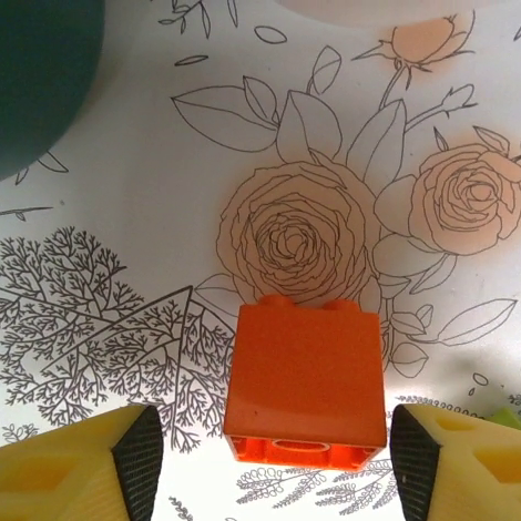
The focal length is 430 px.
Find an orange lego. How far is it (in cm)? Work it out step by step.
Position in the image: (306, 390)
Edge pixels: (231, 375), (382, 388)
Span in pixels = √((382 − 231)² + (388 − 375)²) = 152 px
Physical span ≈ 3.0 cm
Depth = focal length × physical span / span in pixels = 430 × 3.0 / 152 = 8.5 cm
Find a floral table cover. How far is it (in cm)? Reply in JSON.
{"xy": [420, 172], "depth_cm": 10.1}
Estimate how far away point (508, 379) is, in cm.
11.0
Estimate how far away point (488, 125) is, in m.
0.098
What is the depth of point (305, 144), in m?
0.101
